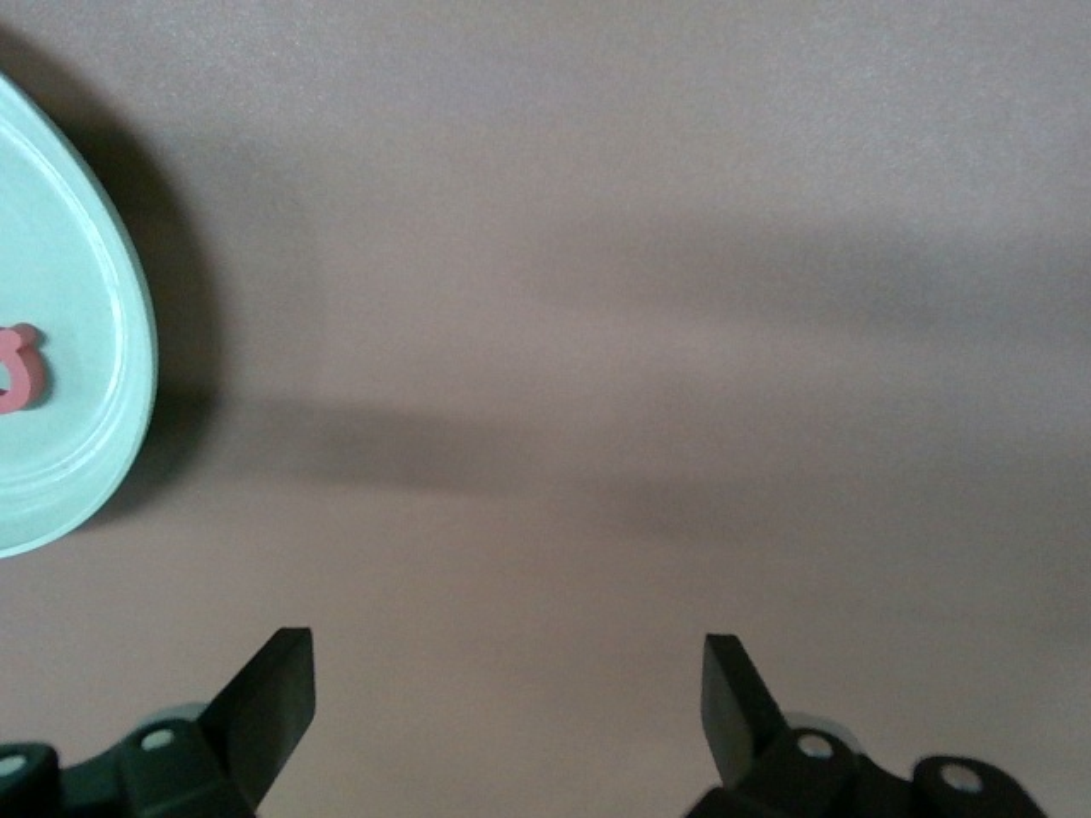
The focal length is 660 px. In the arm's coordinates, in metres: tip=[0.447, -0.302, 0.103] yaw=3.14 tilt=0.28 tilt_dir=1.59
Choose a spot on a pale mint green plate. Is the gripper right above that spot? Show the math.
Pale mint green plate: at (70, 268)
Spot straight below the gripper: (522, 471)
Error right in the picture ≈ -0.157 m
Error up in the picture ≈ 0.087 m
Picture right, in the arm's axes = (cos(yaw), sin(yaw)) = (cos(3.14), sin(3.14)) = (-1.000, 0.002)
Picture up, in the arm's axes = (-sin(yaw), cos(yaw)) = (-0.002, -1.000)
Move = error right * picture right + error up * picture up = -0.157 * (-1.000, 0.002) + 0.087 * (-0.002, -1.000) = (0.157, -0.087) m
Target = tip + move = (0.447, -0.302) + (0.157, -0.087) = (0.604, -0.389) m
Distance to move = sqrt(0.157^2 + (-0.087)^2) = 0.179 m
Lined up (within 0.02 m)? 0.179 >= 0.02, so no
